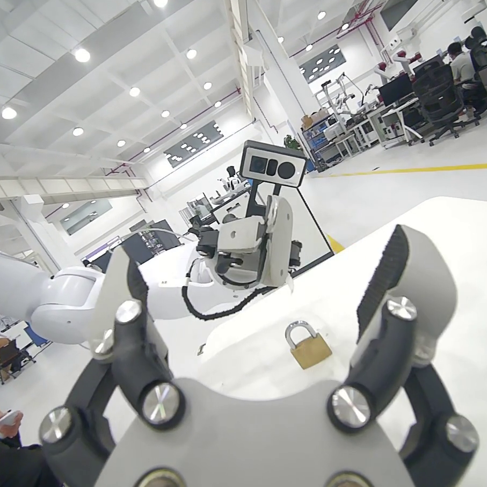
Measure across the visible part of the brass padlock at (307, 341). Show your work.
Actual size ≈ 4.2 cm
Opposite edges: (291, 352), (318, 334)
Size in the image = √((318 − 291)² + (352 − 334)²) = 32 px
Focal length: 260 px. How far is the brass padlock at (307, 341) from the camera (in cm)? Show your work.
Depth = focal length × actual size / size in the image = 260 × 4.2 / 32 = 34.1 cm
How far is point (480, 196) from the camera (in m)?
1.705
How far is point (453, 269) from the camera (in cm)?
32.9
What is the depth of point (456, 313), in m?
0.269
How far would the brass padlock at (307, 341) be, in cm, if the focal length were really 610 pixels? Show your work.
Depth = focal length × actual size / size in the image = 610 × 4.2 / 32 = 80.1 cm
